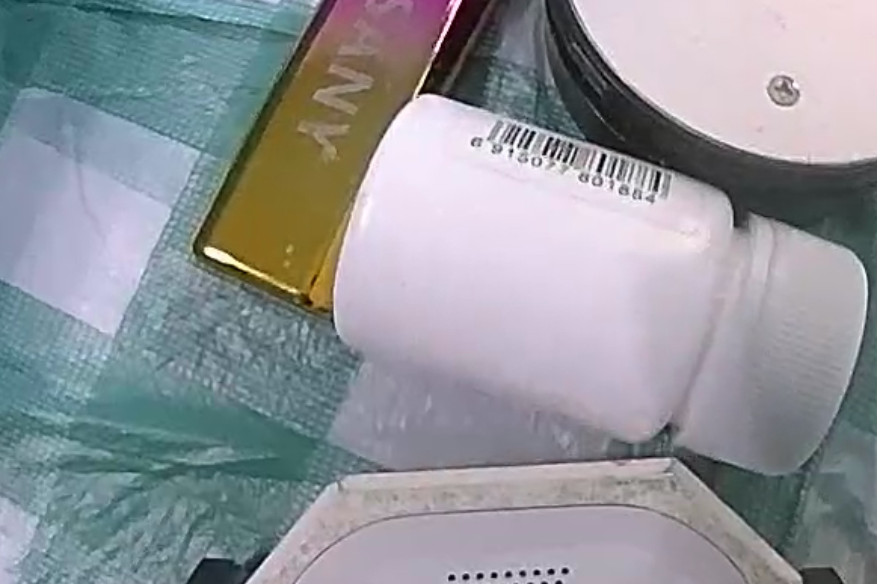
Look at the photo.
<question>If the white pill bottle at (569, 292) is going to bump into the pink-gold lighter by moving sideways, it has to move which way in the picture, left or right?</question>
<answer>Left</answer>
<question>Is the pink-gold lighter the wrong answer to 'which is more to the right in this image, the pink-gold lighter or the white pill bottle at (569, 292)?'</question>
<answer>Yes</answer>
